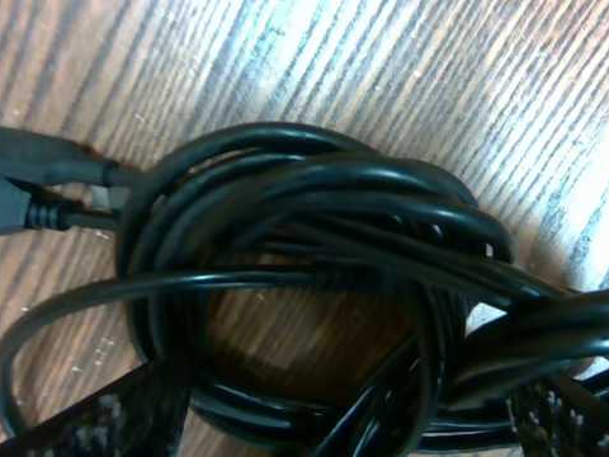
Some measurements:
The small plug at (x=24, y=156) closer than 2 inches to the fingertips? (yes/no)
no
